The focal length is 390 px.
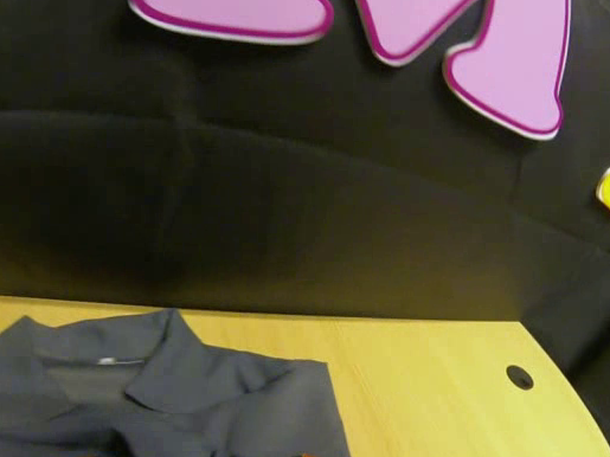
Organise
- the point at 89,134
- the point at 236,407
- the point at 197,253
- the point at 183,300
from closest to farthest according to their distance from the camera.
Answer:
the point at 89,134 < the point at 236,407 < the point at 197,253 < the point at 183,300

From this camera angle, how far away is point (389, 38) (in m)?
0.220

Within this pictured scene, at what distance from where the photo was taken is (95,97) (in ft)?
0.677

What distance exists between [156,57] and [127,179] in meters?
0.108

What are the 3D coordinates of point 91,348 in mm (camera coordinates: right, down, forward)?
(-197, 125, 296)

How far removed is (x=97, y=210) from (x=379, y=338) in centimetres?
36.5

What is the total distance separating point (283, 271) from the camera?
1.239ft

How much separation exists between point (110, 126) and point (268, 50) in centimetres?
11.8

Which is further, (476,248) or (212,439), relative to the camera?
(476,248)

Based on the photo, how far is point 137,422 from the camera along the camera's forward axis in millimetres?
234

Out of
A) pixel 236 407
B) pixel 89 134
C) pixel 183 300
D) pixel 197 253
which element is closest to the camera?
pixel 89 134

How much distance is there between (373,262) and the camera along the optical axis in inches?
15.54

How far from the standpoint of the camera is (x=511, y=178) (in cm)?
34.4

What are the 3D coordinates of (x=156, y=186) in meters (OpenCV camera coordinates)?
(-0.109, -0.039, 0.270)

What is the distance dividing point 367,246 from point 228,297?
160 mm

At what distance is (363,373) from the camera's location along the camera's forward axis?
0.392 metres

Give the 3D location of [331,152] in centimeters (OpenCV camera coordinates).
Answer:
(2.2, -6.6, 28.3)

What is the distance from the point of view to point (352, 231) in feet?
1.153

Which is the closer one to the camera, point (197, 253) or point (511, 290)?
point (197, 253)

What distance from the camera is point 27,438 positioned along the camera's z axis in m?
0.184

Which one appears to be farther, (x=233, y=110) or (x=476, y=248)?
(x=476, y=248)

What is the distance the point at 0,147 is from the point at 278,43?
0.207 metres

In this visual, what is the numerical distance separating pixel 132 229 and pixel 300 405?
23.5 centimetres
